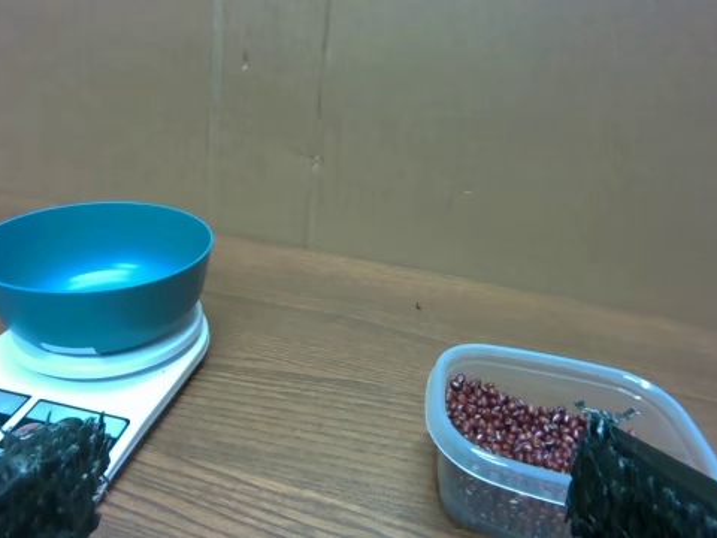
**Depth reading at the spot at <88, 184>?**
68.2 cm

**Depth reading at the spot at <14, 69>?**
63.8 cm

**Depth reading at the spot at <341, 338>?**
46.3 cm

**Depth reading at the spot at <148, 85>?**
61.2 cm

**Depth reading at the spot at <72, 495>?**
8.2 cm

